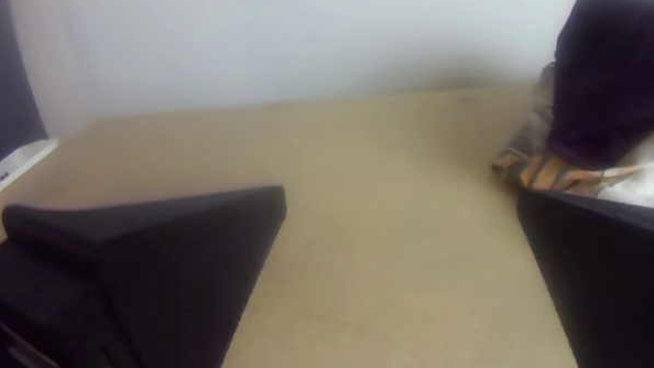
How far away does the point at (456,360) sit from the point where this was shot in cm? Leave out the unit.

19.3

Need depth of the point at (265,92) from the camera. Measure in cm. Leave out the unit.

80.0

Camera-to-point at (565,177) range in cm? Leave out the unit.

23.5

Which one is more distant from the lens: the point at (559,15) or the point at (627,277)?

point at (559,15)

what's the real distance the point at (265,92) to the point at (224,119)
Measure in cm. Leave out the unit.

18.3

